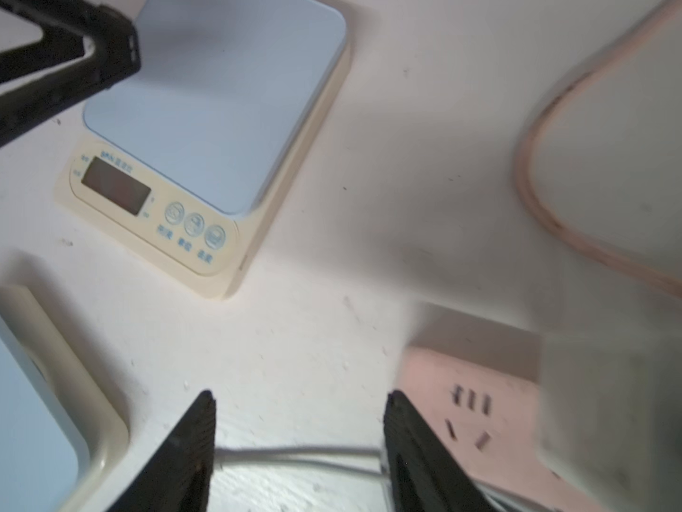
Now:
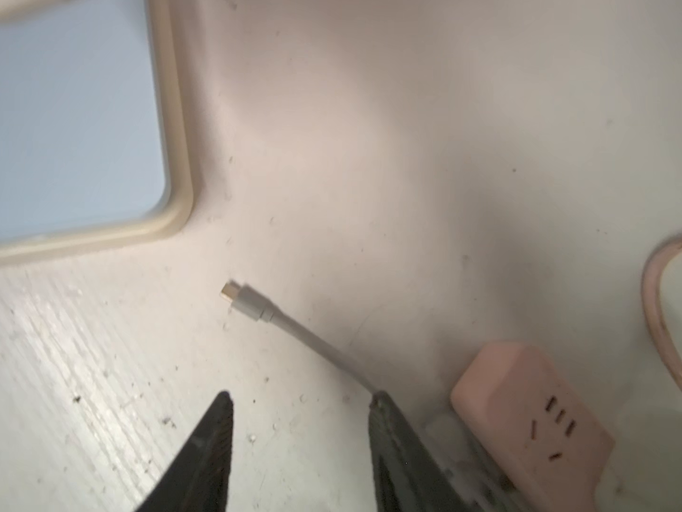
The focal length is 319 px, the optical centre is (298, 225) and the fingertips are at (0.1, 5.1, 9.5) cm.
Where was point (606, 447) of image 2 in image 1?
[531, 396]
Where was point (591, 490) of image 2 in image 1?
[532, 449]
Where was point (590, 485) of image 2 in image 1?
[529, 445]
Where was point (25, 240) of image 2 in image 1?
out of view
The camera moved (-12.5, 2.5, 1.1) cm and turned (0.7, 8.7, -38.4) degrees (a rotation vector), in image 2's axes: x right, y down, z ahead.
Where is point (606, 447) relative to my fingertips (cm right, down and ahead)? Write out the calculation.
Same point in image 1: (531, 396)
Lens distortion: small
Corrected for the turn = (531, 396) rotated by (-0.7, -8.7, 38.4) degrees = (325, 477)
Parallax in x = 325 - 606 = -281 px
Pixels from centre = 325 - 298 = 27 px
Depth = (focal length * move right - pixels from centre * move ahead) / parallax = (319 * (-12.5) - 27 * 1.1) / (-281) = (-3987.5 - 29.7) / (-281) = -4017.2 / (-281) = 14.3 cm
Right of the camera ≈ 13.9 cm
Down from the camera ≈ 9.3 cm
Offset = (right, down, depth) - fingertips = (13.9, 9.3, 14.3) - (0.1, 5.1, 9.5) = (13.8, 4.2, 4.8) cm
Would the fingertips close on that exact spot? no
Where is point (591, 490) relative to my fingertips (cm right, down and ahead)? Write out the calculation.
Same point in image 1: (532, 449)
Lens distortion: small
Corrected for the turn = (532, 449) rotated by (-0.7, -8.7, 38.4) degrees = (295, 520)
Parallax in x = 295 - 591 = -296 px
Pixels from centre = 295 - 298 = -3 px
Depth = (focal length * move right - pixels from centre * move ahead) / parallax = (319 * (-12.5) - (-3) * 1.1) / (-296) = (-3987.5 - (-3.3)) / (-296) = -3984.2 / (-296) = 13.5 cm
Right of the camera ≈ 12.4 cm
Down from the camera ≈ 10.5 cm
Offset = (right, down, depth) - fingertips = (12.4, 10.5, 13.5) - (0.1, 5.1, 9.5) = (12.3, 5.4, 4.0) cm
Would the fingertips close on that exact spot? no
